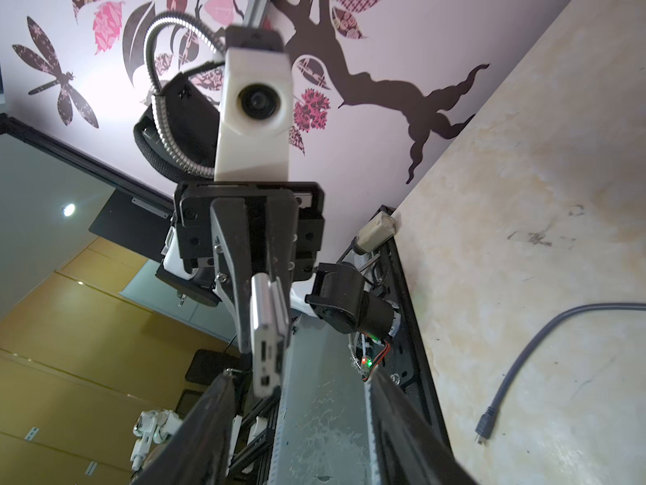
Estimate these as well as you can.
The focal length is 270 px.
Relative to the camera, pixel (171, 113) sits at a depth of 0.193 meters.
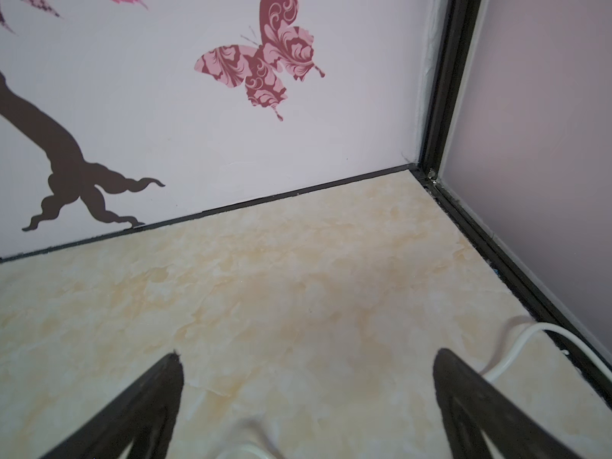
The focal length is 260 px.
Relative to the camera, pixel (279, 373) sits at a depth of 0.261 meters.
